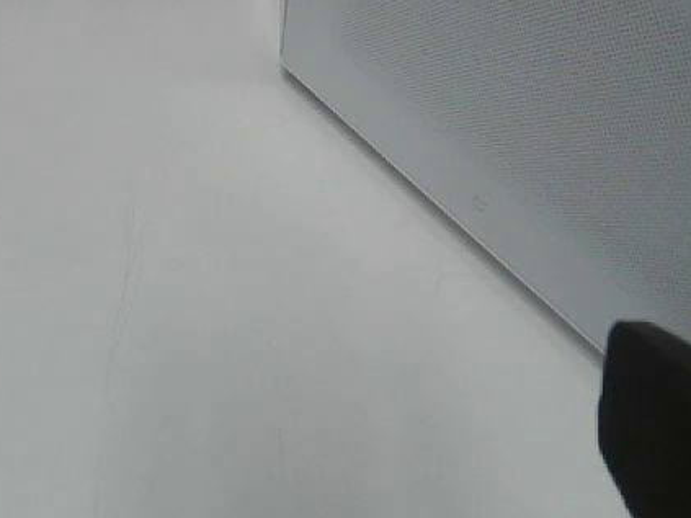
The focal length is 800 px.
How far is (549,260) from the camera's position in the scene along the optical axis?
0.41m

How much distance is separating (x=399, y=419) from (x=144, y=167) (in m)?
0.21

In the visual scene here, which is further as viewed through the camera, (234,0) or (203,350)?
(234,0)

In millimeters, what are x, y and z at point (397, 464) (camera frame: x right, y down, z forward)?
(23, 93, 378)

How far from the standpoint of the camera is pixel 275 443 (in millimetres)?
377

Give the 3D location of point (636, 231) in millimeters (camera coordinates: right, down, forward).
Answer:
(126, -13, 363)

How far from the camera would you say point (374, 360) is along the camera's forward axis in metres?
0.41

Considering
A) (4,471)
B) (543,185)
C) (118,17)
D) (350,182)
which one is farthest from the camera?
(118,17)

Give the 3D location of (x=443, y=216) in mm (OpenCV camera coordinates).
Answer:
(56, -25, 471)

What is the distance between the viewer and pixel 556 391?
1.349ft

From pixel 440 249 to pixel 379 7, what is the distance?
13.6 centimetres

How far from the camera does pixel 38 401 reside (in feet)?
1.23

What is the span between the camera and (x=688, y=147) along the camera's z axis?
32.4 centimetres

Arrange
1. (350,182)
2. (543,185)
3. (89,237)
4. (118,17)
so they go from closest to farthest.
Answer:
(543,185), (89,237), (350,182), (118,17)

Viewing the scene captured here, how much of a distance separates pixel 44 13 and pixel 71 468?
331 millimetres

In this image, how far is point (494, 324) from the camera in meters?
0.43

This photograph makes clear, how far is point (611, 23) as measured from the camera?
323mm

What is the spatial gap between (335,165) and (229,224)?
0.258ft

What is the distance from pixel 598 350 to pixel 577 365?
1.4cm

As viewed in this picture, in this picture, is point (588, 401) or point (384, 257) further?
point (384, 257)

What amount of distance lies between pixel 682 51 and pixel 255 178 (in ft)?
0.80

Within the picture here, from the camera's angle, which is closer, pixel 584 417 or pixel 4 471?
pixel 4 471

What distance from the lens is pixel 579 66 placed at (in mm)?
344
